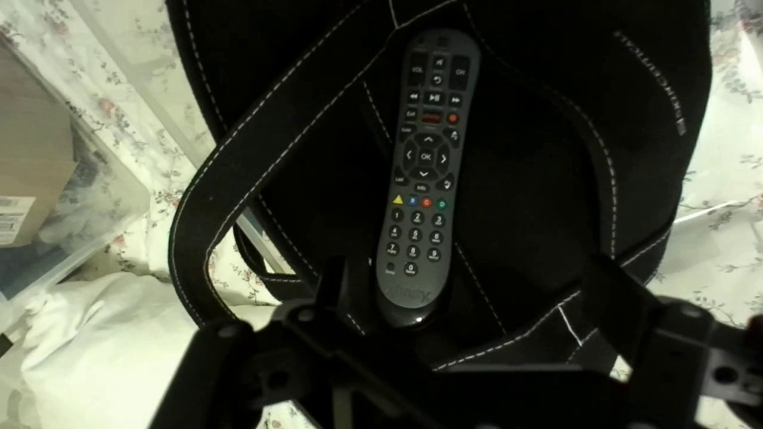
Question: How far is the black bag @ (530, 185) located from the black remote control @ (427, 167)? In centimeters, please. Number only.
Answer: 6.9

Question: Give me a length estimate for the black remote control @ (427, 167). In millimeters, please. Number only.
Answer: 186

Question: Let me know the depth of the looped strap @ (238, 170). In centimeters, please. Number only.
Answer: 24.3

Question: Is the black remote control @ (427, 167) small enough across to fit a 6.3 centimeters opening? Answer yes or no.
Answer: yes

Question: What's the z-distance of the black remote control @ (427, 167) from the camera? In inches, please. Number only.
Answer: 10.7

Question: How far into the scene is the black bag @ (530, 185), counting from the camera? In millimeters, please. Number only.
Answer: 281

